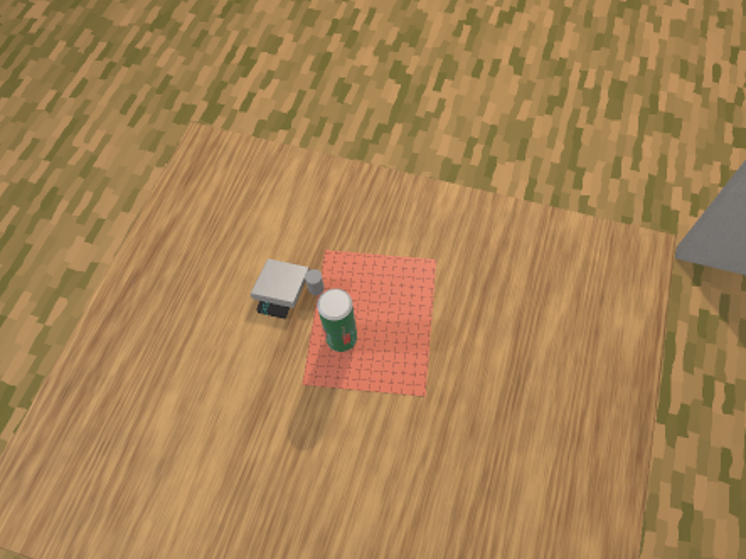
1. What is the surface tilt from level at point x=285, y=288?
About 13°
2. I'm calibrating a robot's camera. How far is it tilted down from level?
About 61°
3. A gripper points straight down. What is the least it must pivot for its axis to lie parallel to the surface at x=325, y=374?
About 90°
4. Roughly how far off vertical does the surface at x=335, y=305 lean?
About 89°
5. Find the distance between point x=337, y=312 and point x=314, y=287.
About 5.9in
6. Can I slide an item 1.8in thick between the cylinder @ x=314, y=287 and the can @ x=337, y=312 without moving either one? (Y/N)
Y
